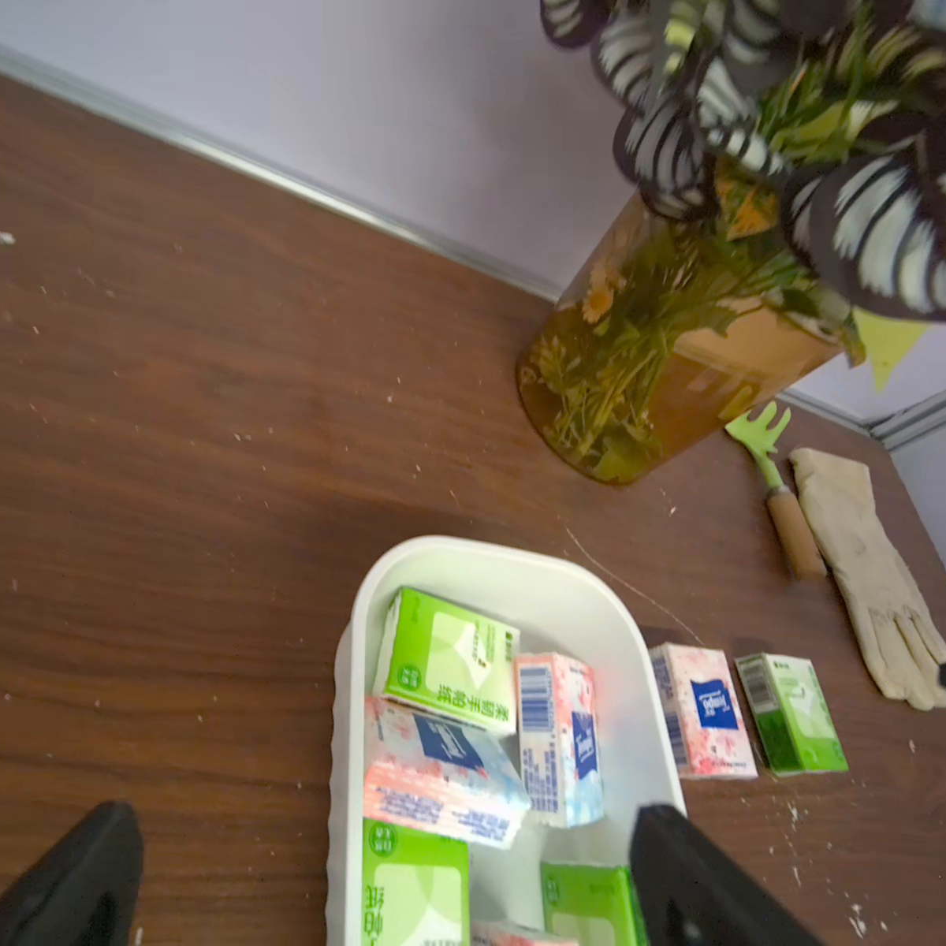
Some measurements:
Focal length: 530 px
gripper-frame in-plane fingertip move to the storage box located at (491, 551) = 5 centimetres right, 5 centimetres down
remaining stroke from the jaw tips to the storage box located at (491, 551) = 17 centimetres
